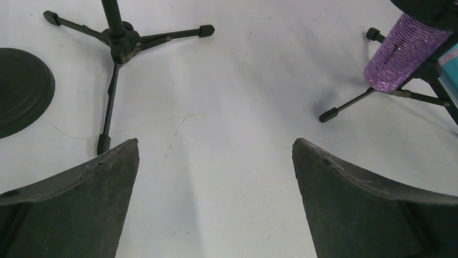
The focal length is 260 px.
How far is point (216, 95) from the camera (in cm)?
31.0
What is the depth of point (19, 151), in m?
0.25
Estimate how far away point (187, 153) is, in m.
0.27
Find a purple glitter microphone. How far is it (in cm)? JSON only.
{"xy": [413, 40], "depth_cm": 20.7}
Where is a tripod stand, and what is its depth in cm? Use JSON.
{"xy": [126, 43], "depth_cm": 28.5}
